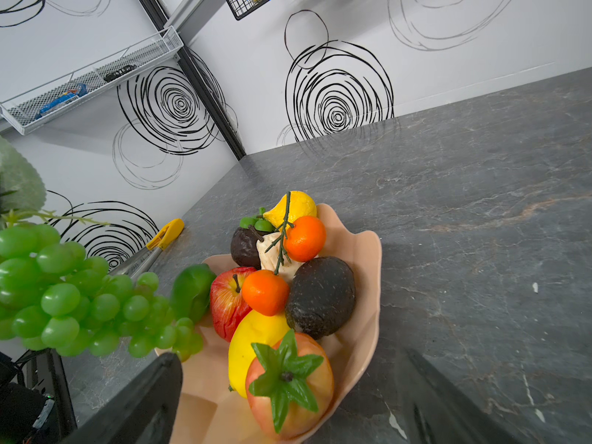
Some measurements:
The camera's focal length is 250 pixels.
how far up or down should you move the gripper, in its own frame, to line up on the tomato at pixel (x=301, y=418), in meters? 0.073 down
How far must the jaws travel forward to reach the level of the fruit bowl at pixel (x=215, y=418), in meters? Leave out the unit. 0.056
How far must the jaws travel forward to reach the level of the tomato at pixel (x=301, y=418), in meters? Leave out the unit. 0.018
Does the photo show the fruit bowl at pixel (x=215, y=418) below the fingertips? yep
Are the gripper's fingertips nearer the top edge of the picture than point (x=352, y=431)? yep
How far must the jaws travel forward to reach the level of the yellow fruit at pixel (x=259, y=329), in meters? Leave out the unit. 0.094
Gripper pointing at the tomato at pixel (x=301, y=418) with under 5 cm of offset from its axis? nope
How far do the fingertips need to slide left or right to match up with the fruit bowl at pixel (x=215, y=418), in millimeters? 59 left
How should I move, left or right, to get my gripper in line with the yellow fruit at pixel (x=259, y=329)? left
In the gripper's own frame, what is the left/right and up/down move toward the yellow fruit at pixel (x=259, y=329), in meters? 0.022 left / 0.091 down
